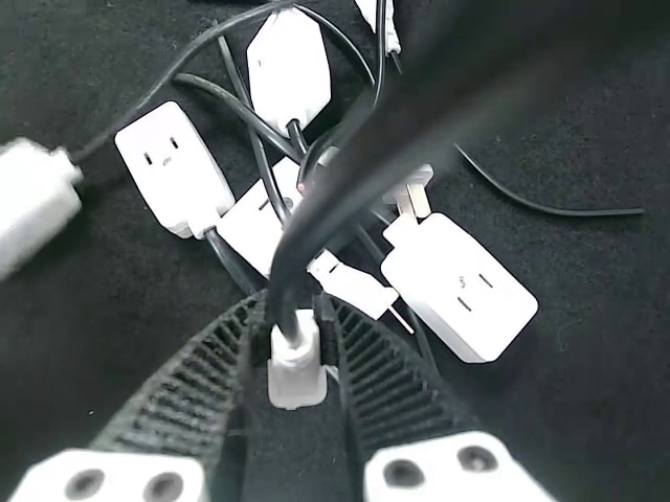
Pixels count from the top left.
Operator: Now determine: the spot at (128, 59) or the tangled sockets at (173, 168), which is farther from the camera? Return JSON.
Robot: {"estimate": "spot at (128, 59)"}
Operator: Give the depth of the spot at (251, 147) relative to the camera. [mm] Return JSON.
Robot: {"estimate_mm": 202}
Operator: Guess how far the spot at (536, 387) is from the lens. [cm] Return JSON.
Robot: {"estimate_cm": 17.0}
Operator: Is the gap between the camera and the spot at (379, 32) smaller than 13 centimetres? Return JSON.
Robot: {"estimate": false}
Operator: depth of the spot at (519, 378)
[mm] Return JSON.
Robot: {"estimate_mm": 171}
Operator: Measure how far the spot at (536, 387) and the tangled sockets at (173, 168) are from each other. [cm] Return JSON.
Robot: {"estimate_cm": 15.5}
